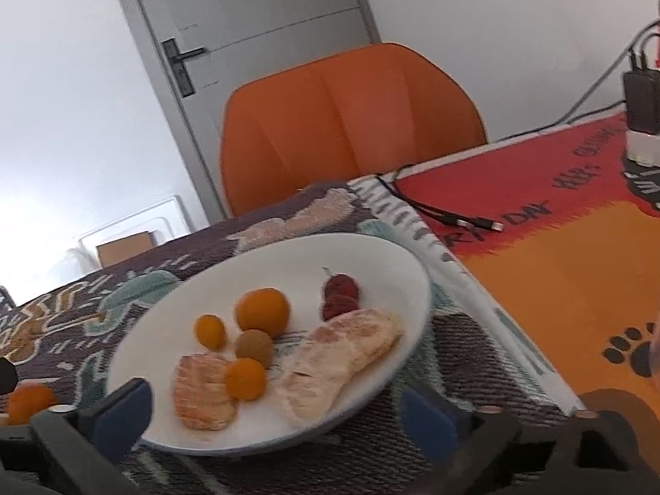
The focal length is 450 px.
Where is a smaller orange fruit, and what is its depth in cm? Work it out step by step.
Pixel: (245, 377)
Edges: (224, 379), (266, 379)
Size in the image = 266 - 224 = 42 px
Actual size ≈ 2.4 cm
Depth = focal length * actual size / size in the image = 450 * 2.4 / 42 = 25.7 cm
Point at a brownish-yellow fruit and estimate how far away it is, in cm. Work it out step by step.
Pixel: (254, 345)
Edges: (237, 339), (273, 353)
Size in the image = sqrt((273 - 237)^2 + (353 - 339)^2) = 39 px
Actual size ≈ 2.4 cm
Depth = focal length * actual size / size in the image = 450 * 2.4 / 39 = 27.7 cm
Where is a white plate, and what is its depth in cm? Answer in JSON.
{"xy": [391, 277], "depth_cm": 27.6}
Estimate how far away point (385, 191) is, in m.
0.47
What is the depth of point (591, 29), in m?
0.55
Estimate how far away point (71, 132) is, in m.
1.59
